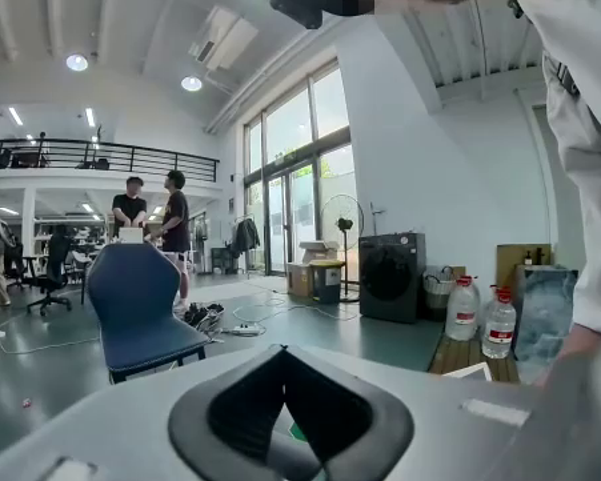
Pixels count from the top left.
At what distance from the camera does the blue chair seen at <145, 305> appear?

30.0in or so.

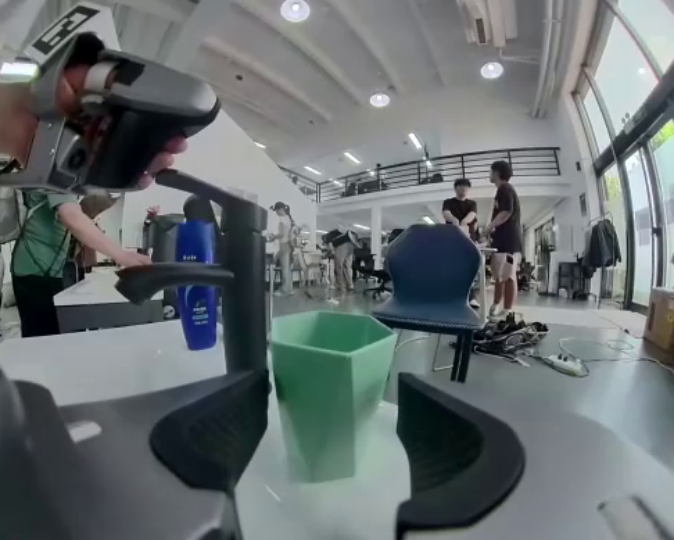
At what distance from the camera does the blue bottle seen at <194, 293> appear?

10.2in or so.

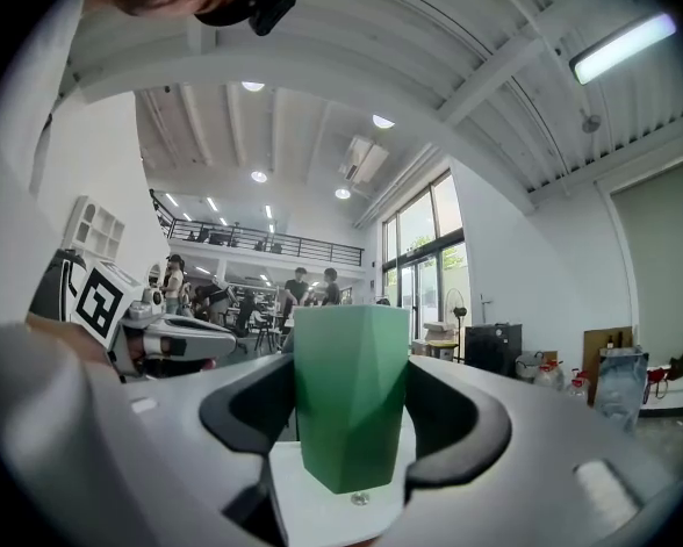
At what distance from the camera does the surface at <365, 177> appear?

198.2in or so.

